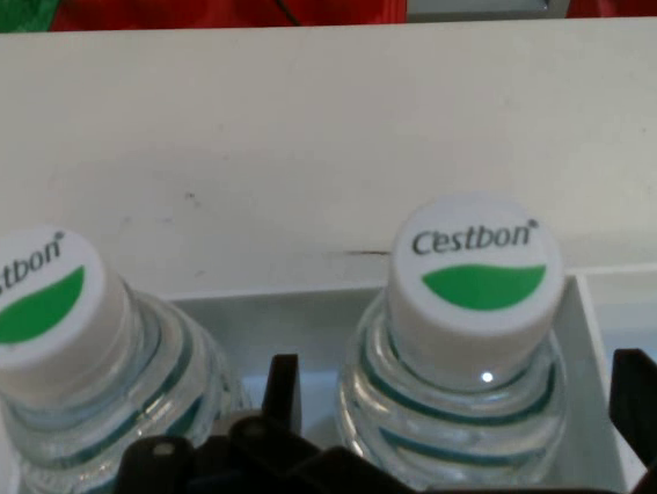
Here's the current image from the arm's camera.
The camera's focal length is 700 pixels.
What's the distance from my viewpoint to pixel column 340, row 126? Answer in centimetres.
40.3 cm
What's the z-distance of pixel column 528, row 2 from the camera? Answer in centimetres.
108.7 cm
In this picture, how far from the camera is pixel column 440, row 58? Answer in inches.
16.7 in
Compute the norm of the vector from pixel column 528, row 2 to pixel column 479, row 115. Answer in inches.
30.7 in
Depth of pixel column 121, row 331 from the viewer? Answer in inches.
5.5 in
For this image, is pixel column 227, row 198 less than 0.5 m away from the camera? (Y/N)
Y
